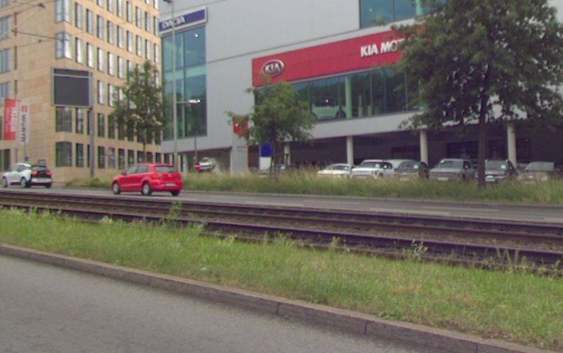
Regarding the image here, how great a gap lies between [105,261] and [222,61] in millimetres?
47547

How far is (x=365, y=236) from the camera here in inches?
559

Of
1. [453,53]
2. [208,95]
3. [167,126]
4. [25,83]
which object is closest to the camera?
[453,53]

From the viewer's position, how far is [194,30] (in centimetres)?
5866

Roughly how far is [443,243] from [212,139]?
45.3 meters

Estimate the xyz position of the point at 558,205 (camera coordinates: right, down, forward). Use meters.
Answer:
(10.01, 1.06, 25.07)

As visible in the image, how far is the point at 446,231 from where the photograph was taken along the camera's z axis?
13.6m

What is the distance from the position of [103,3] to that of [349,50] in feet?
144

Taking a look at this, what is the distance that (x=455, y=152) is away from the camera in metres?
68.7

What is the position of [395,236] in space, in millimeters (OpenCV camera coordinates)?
(2264, 1135, 14064)

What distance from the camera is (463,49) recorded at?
1015 inches

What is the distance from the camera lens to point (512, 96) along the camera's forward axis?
26577 mm

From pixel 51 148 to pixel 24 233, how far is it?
62.6 meters

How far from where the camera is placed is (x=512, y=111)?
104ft

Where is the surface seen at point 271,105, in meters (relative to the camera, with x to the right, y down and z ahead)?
(-0.42, -3.39, 35.76)

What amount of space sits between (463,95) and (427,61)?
5.55 metres

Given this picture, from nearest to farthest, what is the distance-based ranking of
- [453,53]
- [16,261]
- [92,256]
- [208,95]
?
1. [92,256]
2. [16,261]
3. [453,53]
4. [208,95]

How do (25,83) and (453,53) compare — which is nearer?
(453,53)

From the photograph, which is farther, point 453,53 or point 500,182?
point 500,182

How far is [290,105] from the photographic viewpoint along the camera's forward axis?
38858mm

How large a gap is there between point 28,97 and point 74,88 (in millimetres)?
30760

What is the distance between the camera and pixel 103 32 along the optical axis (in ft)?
268

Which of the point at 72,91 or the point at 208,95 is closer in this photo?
the point at 72,91
